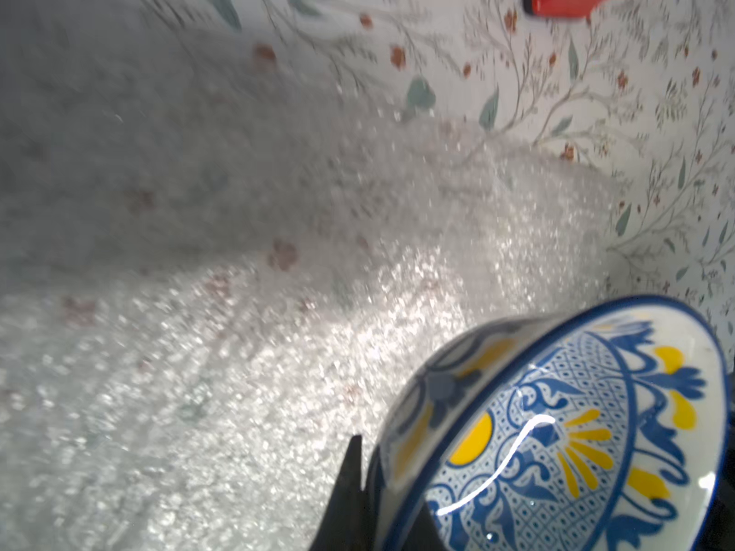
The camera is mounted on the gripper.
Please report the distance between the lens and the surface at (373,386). 213 millimeters
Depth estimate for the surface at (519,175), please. 238 millimeters
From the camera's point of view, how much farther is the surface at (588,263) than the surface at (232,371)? 114 millimeters
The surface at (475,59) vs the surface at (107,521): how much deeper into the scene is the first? 45 millimeters
